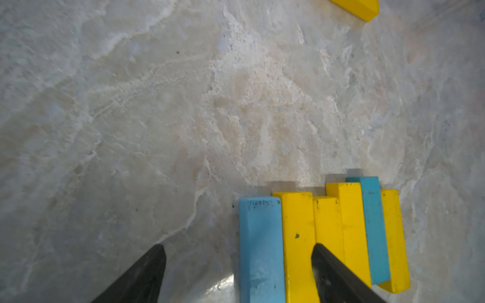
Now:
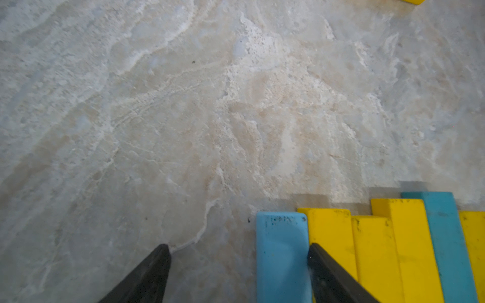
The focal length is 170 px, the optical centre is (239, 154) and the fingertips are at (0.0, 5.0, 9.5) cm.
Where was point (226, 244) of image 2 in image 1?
[213, 227]
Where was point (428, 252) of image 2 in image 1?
[361, 220]
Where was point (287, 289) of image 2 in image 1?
[266, 258]
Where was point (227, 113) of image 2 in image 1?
[212, 108]
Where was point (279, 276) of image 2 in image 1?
[259, 248]
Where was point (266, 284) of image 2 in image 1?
[248, 257]
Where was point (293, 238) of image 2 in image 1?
[270, 218]
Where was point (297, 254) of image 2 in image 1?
[273, 230]
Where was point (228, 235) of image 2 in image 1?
[215, 219]
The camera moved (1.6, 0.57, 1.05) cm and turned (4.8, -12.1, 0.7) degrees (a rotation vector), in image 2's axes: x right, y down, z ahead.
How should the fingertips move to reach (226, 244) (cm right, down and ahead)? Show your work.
Match in image 1: (213, 227)
Lens distortion: small
With the camera's turn undone = (213, 227) rotated by (-4.8, 12.1, -0.7) degrees = (250, 244)
Disparity in x = 250 − 226 = 24 px
Pixels from centre = 250 − 239 = 11 px
Depth = (focal length × move right − pixels from centre × move ahead) ÷ disparity = (170 × 1.6 − 11 × 1.05) ÷ 24 = (272 − 11.55) ÷ 24 = 260.45 ÷ 24 = 10.9 cm
Right of the camera ≈ -0.8 cm
Down from the camera ≈ 5.5 cm
Offset = (right, down, depth) − fingertips = (-0.8, 5.5, 10.9) − (0.0, 5.0, 9.5) = (-0.8, 0.5, 1.4) cm
Between the fingers? maybe
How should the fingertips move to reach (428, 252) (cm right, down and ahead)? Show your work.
Match in image 1: (361, 220)
Lens distortion: small
With the camera's turn undone = (361, 220) rotated by (-4.8, 12.1, -0.7) degrees = (435, 251)
Disparity in x = 435 − 428 = 7 px, too small to triangulate
Depth ≈ 11.2 cm
Right of the camera ≈ 12.5 cm
Down from the camera ≈ 6.1 cm
Offset = (right, down, depth) − fingertips = (12.5, 6.1, 11.2) − (0.0, 5.0, 9.5) = (12.5, 1.1, 1.7) cm
Between the fingers? no
